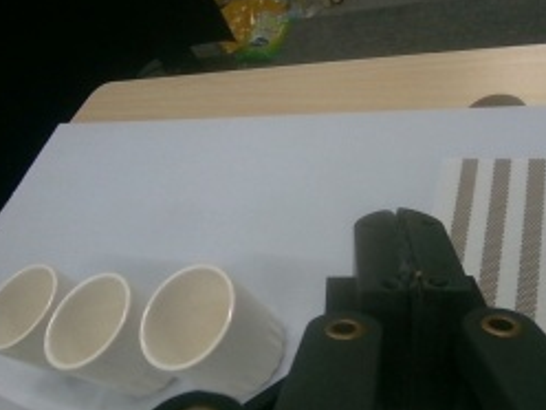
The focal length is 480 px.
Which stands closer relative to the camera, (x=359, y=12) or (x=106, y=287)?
(x=106, y=287)

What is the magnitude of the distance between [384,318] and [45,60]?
4.255ft

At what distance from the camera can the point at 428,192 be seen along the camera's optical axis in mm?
326

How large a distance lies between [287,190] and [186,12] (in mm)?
1314

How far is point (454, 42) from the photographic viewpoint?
1390 mm

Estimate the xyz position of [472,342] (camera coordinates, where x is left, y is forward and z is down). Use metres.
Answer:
(-0.028, 0.064, 0.019)

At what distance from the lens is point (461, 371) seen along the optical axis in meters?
0.068

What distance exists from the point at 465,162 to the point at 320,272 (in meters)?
0.130

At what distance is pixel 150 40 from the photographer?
1.597 m

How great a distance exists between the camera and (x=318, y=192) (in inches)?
14.80

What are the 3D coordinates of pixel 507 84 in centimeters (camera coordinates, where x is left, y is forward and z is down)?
(-19.4, 37.4, -10.0)

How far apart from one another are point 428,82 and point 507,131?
4.40 inches

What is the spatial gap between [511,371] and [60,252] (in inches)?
19.16

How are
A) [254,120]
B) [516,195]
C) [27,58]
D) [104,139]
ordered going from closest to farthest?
[516,195] → [254,120] → [104,139] → [27,58]

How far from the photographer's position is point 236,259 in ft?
1.234

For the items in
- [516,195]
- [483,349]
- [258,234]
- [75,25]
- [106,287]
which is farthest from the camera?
[75,25]

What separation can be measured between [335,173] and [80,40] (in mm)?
1117

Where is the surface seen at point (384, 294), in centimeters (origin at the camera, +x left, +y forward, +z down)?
(-1.8, 7.7, 1.5)

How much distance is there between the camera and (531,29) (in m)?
1.281

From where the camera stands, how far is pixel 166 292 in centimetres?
29.8

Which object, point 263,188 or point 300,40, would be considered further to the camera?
point 300,40

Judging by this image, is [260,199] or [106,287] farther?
[260,199]

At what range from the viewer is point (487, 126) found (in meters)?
0.333
